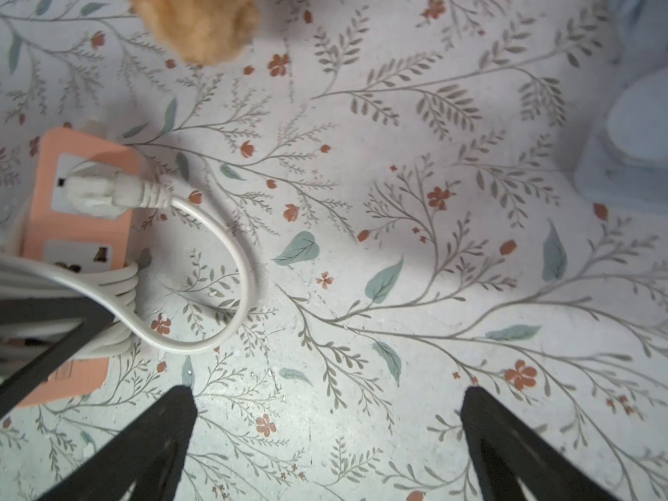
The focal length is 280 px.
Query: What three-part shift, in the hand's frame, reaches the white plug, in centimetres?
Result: left by 14.5 centimetres, then up by 3.5 centimetres, then forward by 11.0 centimetres
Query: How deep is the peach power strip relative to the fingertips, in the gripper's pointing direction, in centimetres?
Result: about 10.2 centimetres
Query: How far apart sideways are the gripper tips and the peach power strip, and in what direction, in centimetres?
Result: left by 16.2 centimetres
